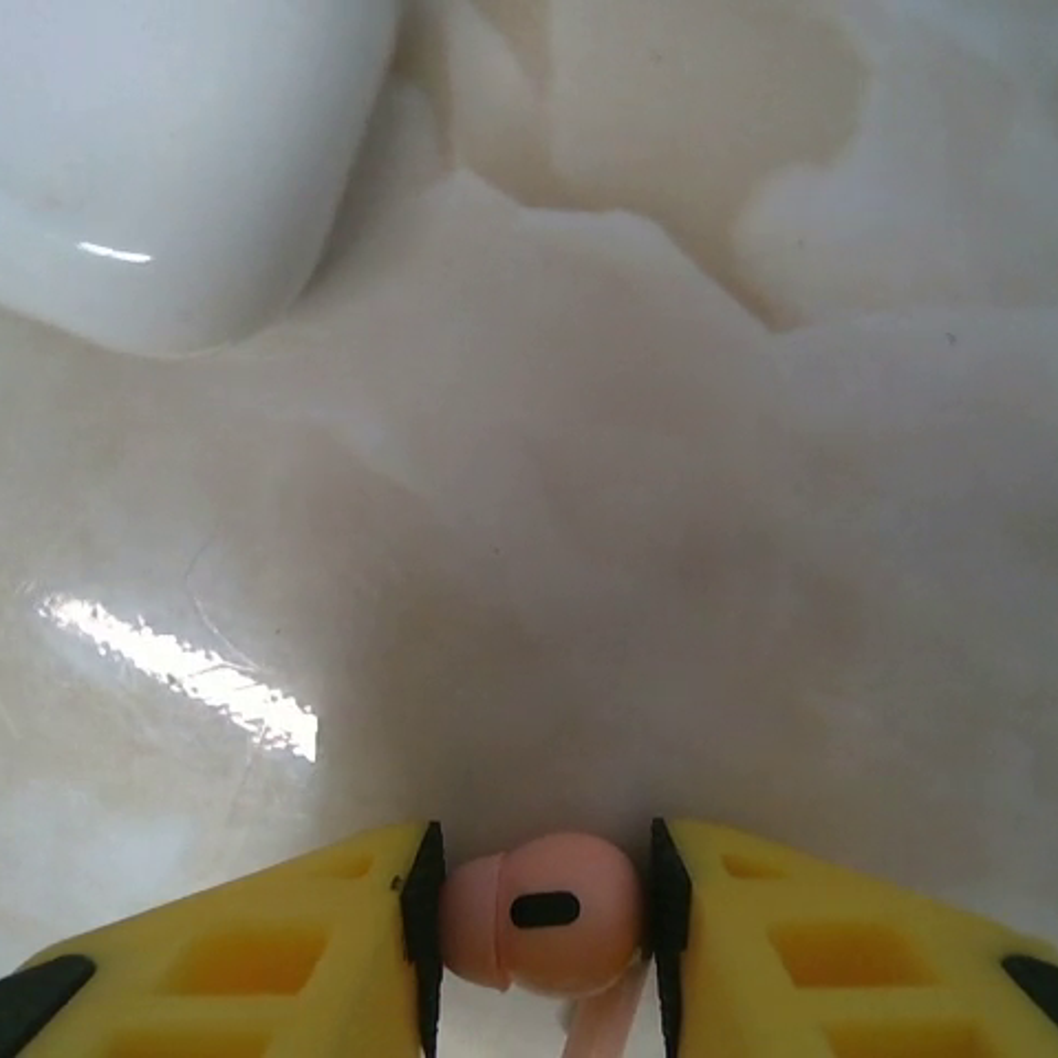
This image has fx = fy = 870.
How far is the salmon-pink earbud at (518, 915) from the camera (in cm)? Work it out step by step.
Actual size: about 2.0 cm
Edge pixels: (441, 915), (642, 915)
Size in pixels = 642 - 441 = 201 px
Distance from the camera = focal length * actual size / size in pixels = 870 * 2.0 / 201 = 8.7 cm
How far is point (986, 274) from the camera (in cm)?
7.9
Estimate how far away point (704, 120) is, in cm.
7.8
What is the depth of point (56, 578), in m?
0.092
